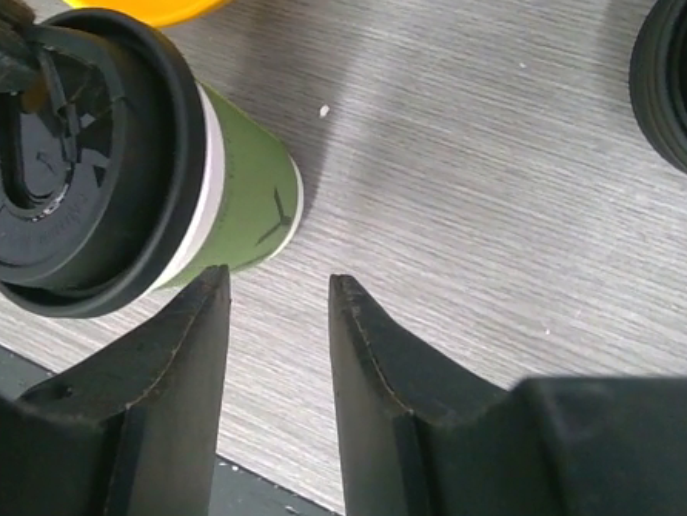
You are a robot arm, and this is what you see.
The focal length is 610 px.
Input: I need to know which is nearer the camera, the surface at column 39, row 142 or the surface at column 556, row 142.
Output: The surface at column 39, row 142
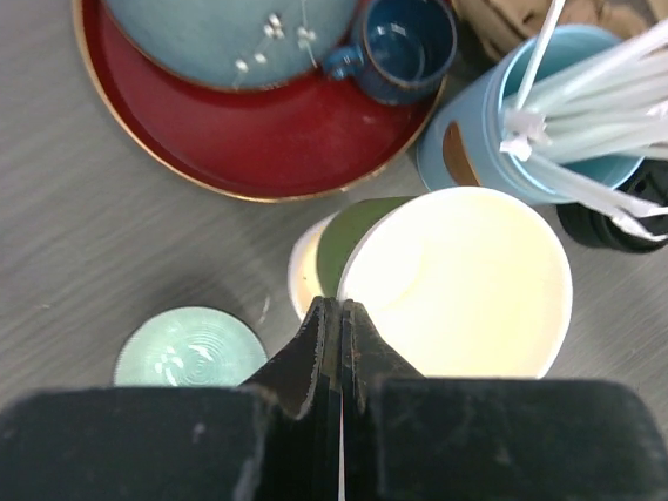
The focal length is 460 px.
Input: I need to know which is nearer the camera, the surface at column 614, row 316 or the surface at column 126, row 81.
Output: The surface at column 126, row 81
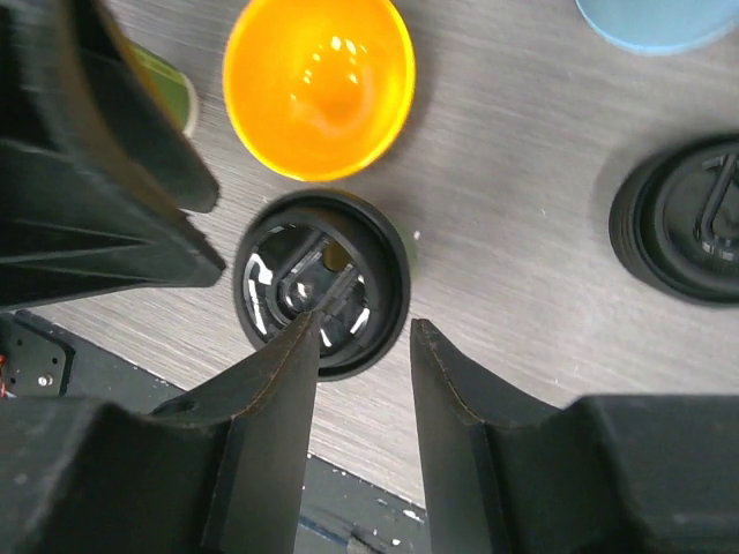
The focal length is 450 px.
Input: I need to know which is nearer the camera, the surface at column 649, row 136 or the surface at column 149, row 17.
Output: The surface at column 649, row 136
